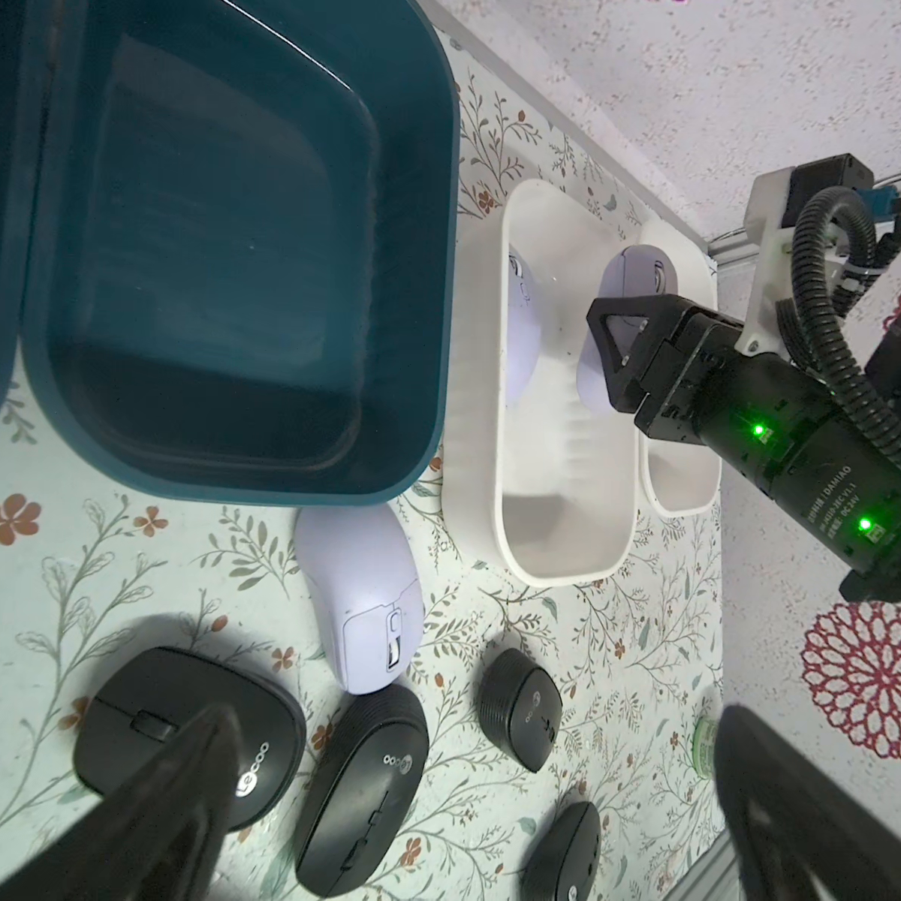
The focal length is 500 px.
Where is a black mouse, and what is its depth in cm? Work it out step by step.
Position in the image: (376, 752)
Endpoints: (315, 771), (407, 811)
Span in the image = √((407 − 315)² + (811 − 771)²) = 100 px
Physical span ≈ 5.6 cm
Distance = focal length × physical span / span in the image = 500 × 5.6 / 100 = 28.0 cm
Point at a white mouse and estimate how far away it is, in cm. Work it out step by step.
Position in the image: (351, 546)
Endpoints: (314, 607), (417, 576)
Span in the image = √((417 − 314)² + (607 − 576)²) = 108 px
Physical span ≈ 5.5 cm
Distance = focal length × physical span / span in the image = 500 × 5.5 / 108 = 25.5 cm
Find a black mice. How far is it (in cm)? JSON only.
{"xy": [521, 705], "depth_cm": 34.8}
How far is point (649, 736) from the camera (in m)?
0.53
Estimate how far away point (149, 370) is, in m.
0.23
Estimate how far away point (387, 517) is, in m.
0.28
